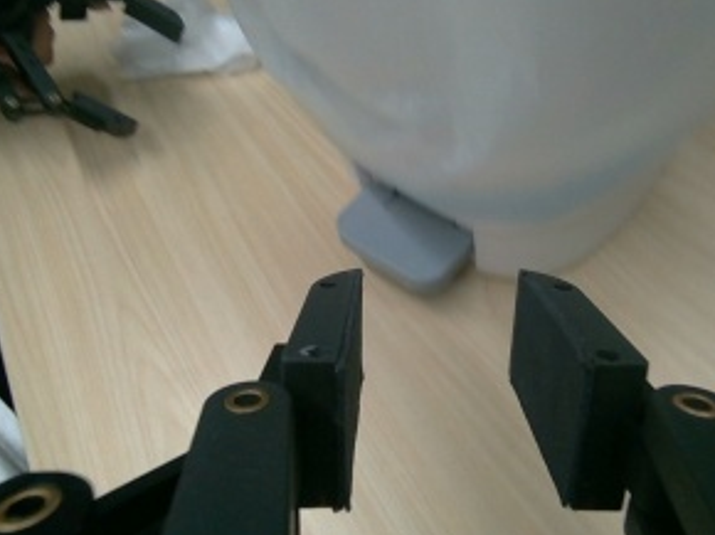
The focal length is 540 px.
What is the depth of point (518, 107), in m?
0.15
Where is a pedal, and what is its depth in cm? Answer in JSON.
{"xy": [408, 240], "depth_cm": 26.9}
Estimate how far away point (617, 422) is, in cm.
7.5
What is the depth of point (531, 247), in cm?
25.5
